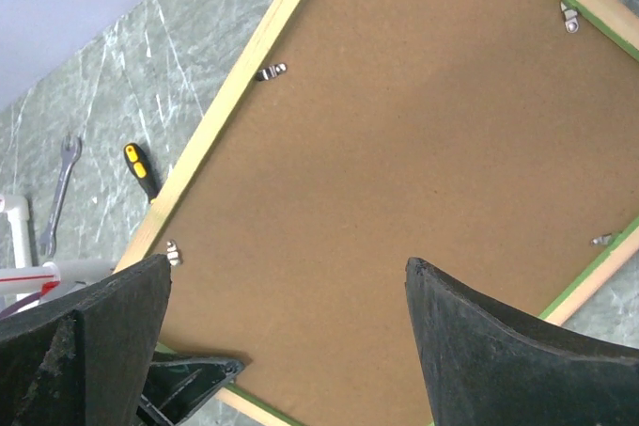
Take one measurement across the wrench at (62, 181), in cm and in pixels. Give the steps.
Physical span ≈ 21.9 cm
Opposite edges: (45, 255), (73, 138)
Span in the image = √((73 - 45)² + (255 - 138)²) = 120 px
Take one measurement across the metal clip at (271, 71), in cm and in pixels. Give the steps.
Physical span ≈ 2.4 cm
Opposite edges: (254, 77), (286, 67)
Span in the image = √((286 - 254)² + (77 - 67)²) = 34 px
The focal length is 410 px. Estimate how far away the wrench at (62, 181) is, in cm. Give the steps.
Distance = focal length × physical span / span in the image = 410 × 21.9 / 120 = 74.8 cm
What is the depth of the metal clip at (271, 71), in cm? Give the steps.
Distance = focal length × physical span / span in the image = 410 × 2.4 / 34 = 28.9 cm
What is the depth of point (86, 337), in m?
0.092
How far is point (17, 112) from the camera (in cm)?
80.0
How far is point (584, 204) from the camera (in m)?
0.317
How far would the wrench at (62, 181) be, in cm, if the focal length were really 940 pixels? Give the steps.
Distance = focal length × physical span / span in the image = 940 × 21.9 / 120 = 171.6 cm
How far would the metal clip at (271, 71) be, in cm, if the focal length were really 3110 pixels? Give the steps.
Distance = focal length × physical span / span in the image = 3110 × 2.4 / 34 = 219.5 cm
